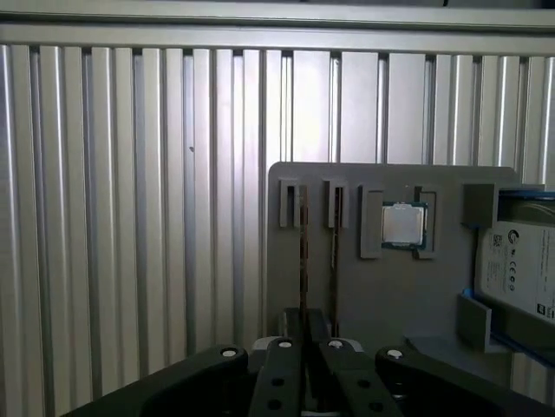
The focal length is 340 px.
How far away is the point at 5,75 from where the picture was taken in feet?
0.875

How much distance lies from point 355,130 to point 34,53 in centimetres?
26.5

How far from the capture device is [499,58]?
11.06 inches

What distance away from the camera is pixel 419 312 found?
0.283 metres

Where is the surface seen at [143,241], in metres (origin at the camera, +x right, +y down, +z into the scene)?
(-0.110, 0.024, 0.280)

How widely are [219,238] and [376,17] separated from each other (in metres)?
0.217

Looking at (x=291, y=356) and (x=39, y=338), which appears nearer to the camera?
(x=291, y=356)

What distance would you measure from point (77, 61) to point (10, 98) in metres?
0.061

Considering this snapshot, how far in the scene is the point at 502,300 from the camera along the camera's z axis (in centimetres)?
24.6

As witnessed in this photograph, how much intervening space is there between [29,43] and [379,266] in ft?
1.078

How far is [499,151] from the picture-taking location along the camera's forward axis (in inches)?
11.20

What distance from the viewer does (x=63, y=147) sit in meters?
0.272

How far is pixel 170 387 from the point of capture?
0.088m

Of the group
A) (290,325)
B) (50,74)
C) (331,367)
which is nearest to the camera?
(331,367)

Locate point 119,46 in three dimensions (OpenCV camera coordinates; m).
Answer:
(-0.126, -0.131, 0.269)

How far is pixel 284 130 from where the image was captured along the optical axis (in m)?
0.277

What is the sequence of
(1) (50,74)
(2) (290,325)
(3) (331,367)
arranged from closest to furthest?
1. (3) (331,367)
2. (2) (290,325)
3. (1) (50,74)

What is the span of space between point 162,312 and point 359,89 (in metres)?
0.244

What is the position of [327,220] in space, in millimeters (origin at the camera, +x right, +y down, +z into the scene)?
(39, 6, 272)

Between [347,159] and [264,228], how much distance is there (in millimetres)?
88

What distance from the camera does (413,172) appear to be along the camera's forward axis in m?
0.275

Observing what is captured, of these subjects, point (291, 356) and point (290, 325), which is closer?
point (291, 356)

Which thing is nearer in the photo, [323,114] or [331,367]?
[331,367]
